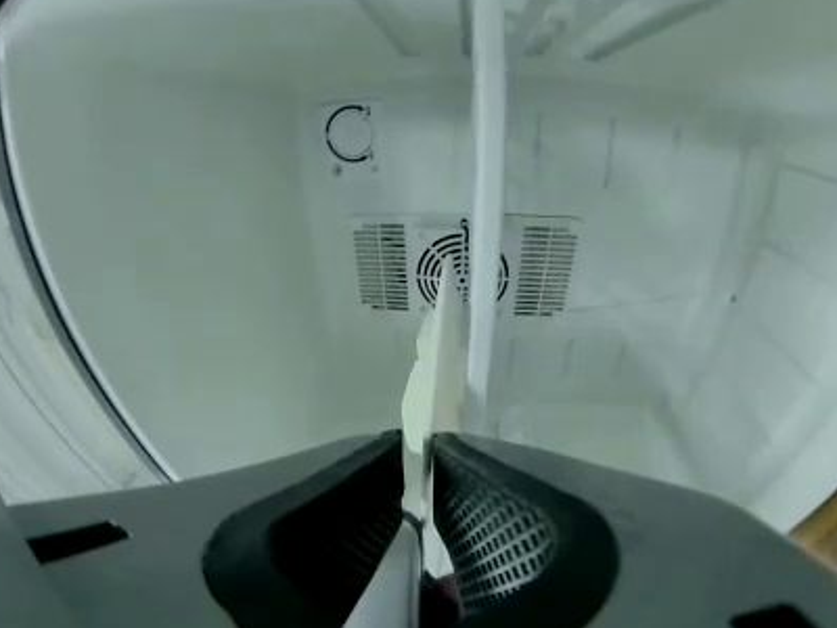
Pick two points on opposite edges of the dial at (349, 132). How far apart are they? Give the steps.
Actual size ~ 5.0 cm
Endpoints: (349, 105), (349, 162)
Apparent size = 162 - 105 = 57 px
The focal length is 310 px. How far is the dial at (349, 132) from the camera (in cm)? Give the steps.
Distance from the camera = focal length * actual size / apparent size = 310 * 5.0 / 57 = 27.2 cm
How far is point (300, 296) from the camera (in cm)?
31.0
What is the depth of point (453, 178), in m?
0.27
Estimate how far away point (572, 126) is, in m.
0.23
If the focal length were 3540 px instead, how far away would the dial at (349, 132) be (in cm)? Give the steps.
Distance from the camera = focal length * actual size / apparent size = 3540 * 5.0 / 57 = 310.5 cm
